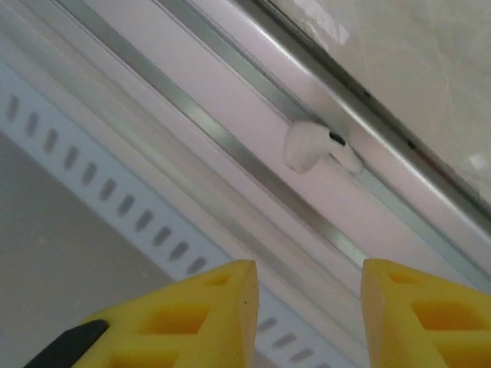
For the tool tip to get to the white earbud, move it 0 cm to the right, 2 cm up and 4 cm forward.
